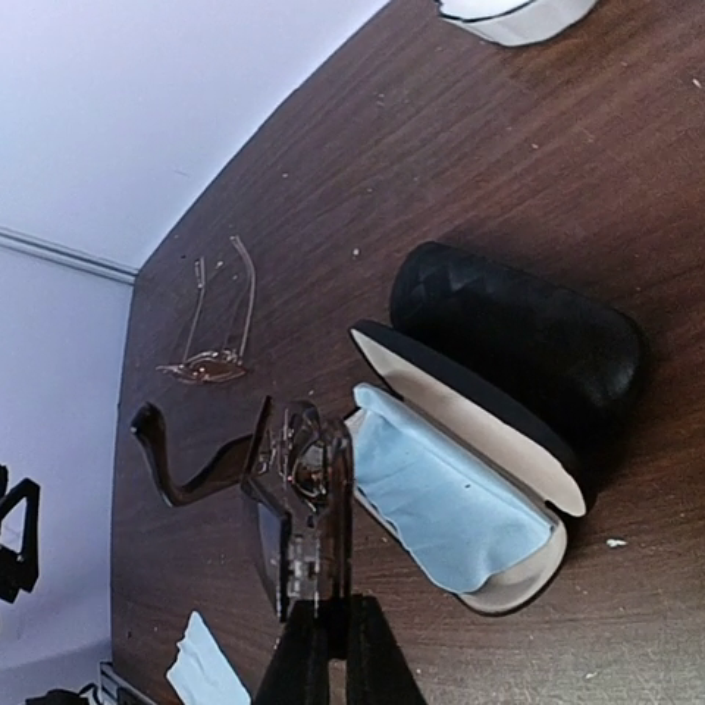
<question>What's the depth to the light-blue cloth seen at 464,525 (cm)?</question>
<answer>22.6</answer>
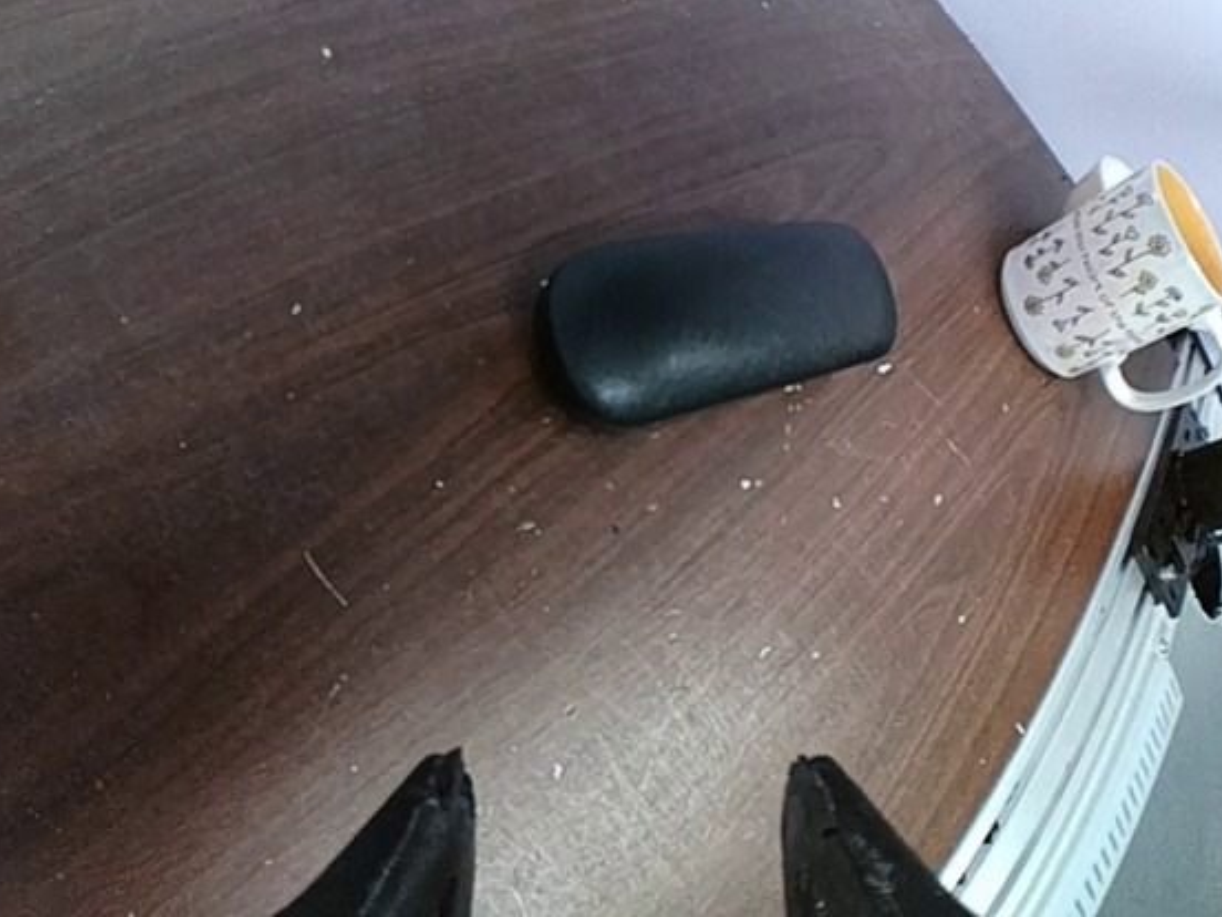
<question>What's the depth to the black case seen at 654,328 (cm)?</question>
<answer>23.5</answer>
